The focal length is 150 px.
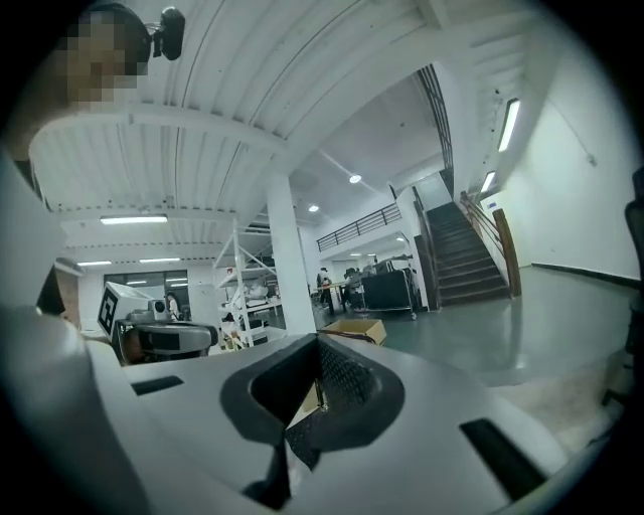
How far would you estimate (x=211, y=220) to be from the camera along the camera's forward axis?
2575mm

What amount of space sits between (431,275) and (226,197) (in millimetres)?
3778

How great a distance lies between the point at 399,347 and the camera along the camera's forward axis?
1.42 m

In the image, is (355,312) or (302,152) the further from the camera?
(355,312)

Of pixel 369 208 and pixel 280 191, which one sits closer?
pixel 280 191

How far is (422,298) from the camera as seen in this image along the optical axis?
229.9 cm

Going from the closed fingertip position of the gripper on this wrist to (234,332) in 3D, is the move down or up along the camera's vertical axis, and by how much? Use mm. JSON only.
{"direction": "down", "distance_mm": 968}

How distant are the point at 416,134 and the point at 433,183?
3.12 meters

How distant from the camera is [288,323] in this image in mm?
1618

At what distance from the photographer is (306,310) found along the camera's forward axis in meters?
1.67

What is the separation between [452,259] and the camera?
2681mm

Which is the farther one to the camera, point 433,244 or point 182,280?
point 182,280

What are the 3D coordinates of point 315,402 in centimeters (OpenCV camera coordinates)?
(-3.2, 132.1, 111.2)

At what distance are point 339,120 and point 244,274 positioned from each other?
195.1 centimetres

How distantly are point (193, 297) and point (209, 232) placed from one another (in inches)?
116.05

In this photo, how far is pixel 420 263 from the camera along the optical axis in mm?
2315

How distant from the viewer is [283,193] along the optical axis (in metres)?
1.86

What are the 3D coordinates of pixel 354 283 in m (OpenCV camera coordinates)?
(0.872, 0.545, 3.641)

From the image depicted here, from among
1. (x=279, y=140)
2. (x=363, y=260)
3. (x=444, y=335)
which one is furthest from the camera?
(x=363, y=260)

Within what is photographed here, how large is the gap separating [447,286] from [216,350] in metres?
5.22

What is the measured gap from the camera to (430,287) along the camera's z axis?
220.2cm

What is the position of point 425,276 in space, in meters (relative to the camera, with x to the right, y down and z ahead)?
(1.788, 0.257, 2.260)

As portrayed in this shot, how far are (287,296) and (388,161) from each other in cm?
662.3

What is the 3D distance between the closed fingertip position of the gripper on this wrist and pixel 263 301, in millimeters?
1710

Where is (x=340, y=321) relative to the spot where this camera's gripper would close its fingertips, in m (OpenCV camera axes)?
(0.308, 0.790, 1.921)

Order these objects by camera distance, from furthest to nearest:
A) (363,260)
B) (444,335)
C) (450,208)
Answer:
(363,260) > (450,208) > (444,335)

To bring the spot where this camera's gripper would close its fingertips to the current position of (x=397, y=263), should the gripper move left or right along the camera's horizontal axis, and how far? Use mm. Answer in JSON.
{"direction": "right", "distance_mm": 1578}
